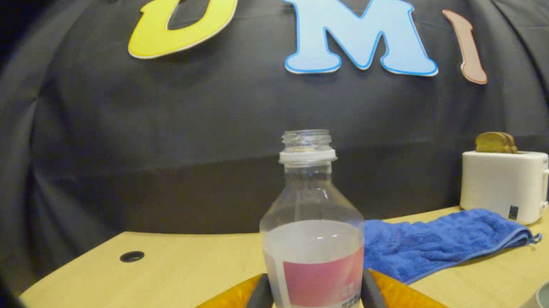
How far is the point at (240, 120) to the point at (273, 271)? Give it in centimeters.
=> 37.9 cm
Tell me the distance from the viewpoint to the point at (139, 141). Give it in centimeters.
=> 45.4 cm
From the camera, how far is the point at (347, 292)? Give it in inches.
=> 3.6 in
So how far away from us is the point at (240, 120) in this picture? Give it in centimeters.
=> 44.4 cm
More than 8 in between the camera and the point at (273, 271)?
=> no
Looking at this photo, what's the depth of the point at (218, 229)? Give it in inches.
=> 18.2 in
